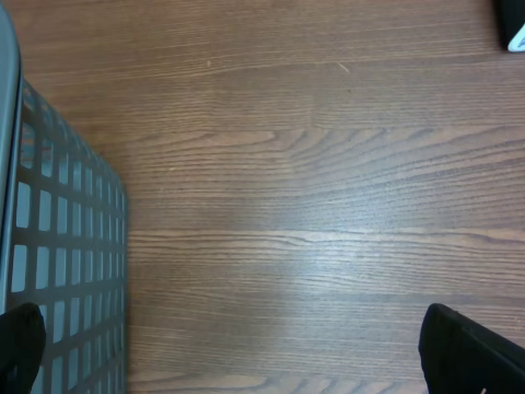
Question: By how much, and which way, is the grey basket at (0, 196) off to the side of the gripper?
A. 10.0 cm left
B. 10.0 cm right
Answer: A. 10.0 cm left

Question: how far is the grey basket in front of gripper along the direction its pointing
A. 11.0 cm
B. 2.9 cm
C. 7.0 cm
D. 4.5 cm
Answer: C. 7.0 cm

